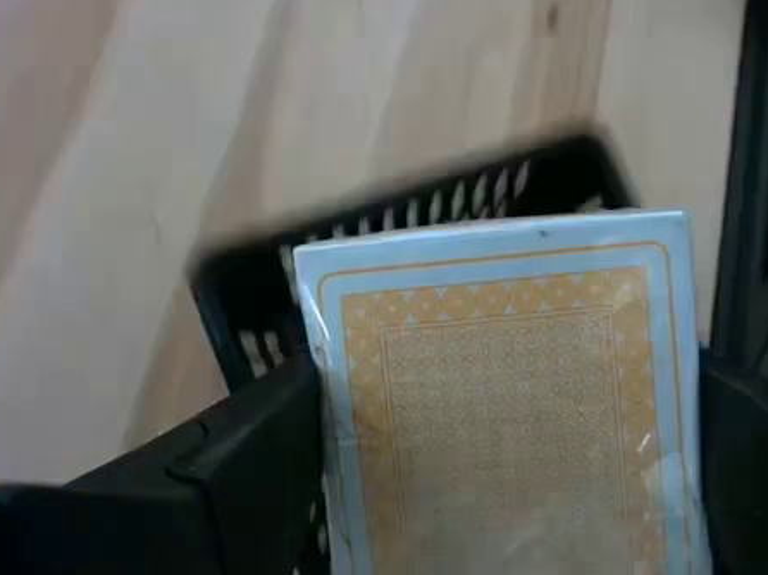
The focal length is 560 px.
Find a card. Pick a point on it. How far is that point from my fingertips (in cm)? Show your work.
Where the fingertips would meet: pixel (504, 368), depth ≈ 11.0 cm
Card: pixel (508, 405), depth ≈ 8.9 cm
Forward = object depth − fingertip depth = 8.9 − 11.0 = -2.1 cm
Right of the fingertips ≈ -0.1 cm
Down from the fingertips ≈ 0.2 cm
Total distance = √(forward² + right² + down²) = √((-2.1)² + (-0.1)² + 0.2²) = 2.1 cm
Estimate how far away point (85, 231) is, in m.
0.172
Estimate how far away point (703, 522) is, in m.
0.091
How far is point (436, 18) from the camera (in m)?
0.222
